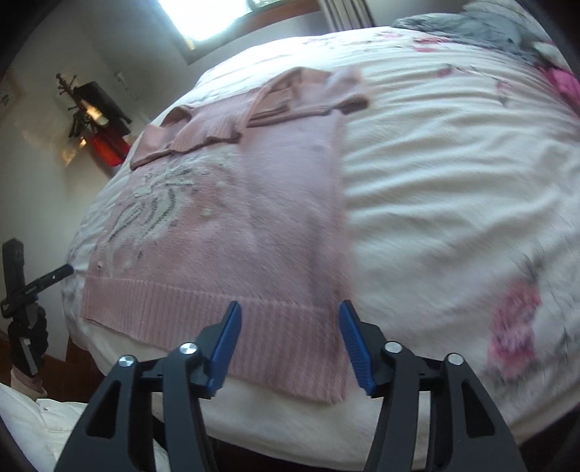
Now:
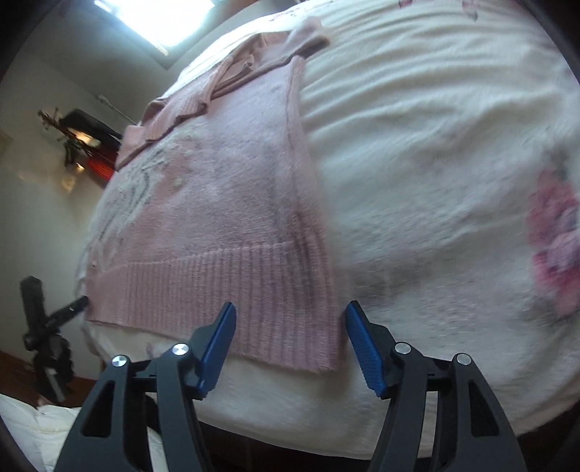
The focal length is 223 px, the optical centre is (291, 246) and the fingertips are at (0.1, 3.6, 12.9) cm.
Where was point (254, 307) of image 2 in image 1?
[285, 352]
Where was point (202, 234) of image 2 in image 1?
[237, 278]
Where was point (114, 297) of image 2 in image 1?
[126, 309]
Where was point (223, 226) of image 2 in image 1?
[262, 278]
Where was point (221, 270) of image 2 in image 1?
[257, 317]
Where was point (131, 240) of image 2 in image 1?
[152, 259]
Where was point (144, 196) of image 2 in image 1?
[169, 216]
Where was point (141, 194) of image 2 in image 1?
[164, 212]
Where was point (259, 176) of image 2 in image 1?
[300, 243]
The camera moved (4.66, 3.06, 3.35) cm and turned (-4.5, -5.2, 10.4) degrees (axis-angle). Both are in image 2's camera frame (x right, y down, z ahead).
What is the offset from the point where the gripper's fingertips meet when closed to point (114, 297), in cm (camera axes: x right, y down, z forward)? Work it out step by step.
Same point in image 1: (126, 309)
Lens distortion: too large to triangulate
Depth by eye ~ 21.3 cm
Right of the camera ~ -22.9 cm
Down from the camera ~ 6.6 cm
Offset = (right, down, depth) - fingertips = (-22.9, 6.6, 21.3) - (0.1, 3.6, 12.9) = (-23.0, 3.0, 8.4) cm
Would the fingertips close on that exact spot? no
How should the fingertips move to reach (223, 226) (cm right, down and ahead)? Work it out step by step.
Same point in image 1: (262, 278)
Lens distortion: small
Without the rotation = (262, 278) rotated by (4.5, 5.2, -10.4) degrees = (287, 263)
Parallax in x = 287 - 223 = 64 px
Pixels from centre = 287 - 291 = -4 px
Depth = (focal length * move right - pixels from centre * move ahead) / parallax = (223 * 4.66 - (-4) * 3.35) / 64 = (1039.18 - (-13.4)) / 64 = 1052.58 / 64 = 16.4 cm
Right of the camera ~ -5.2 cm
Down from the camera ~ -1.5 cm
Offset = (right, down, depth) - fingertips = (-5.2, -1.5, 16.4) - (0.1, 3.6, 12.9) = (-5.3, -5.1, 3.5) cm
Would the fingertips close on that exact spot? no
